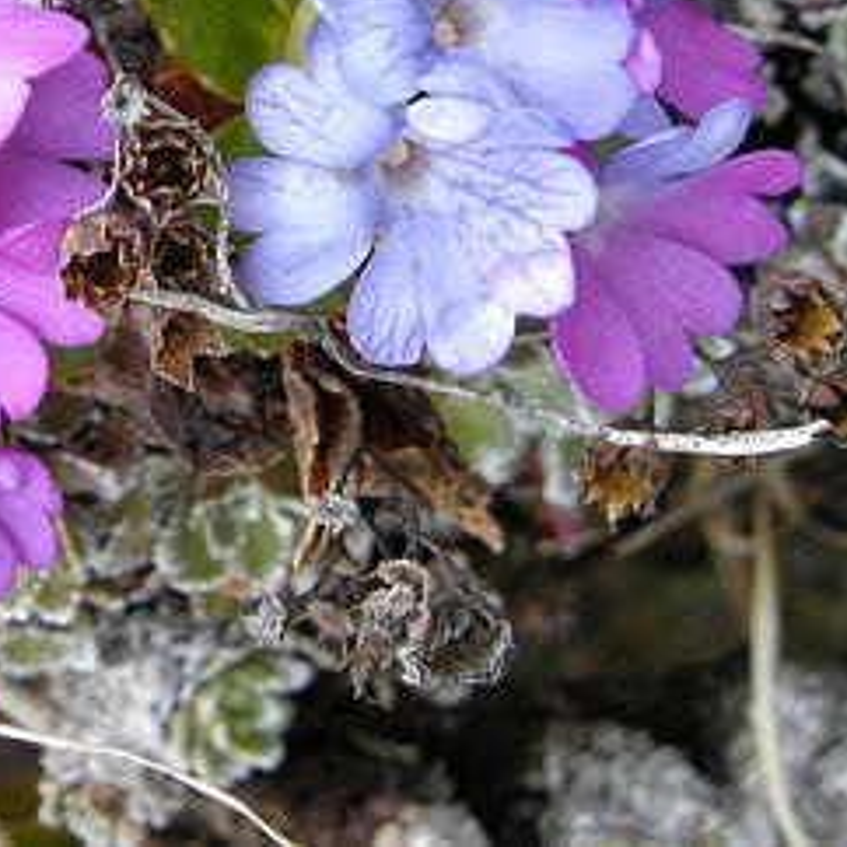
depth from camera for the thin branch seen at column 488, row 397
Round it. I'd estimate 10 inches.
depth from camera for the lavender flower seen at column 407, row 208
Round it. I'd estimate 9 inches.
depth from camera for the point at column 372, row 50
Round it. I'd estimate 9 inches.
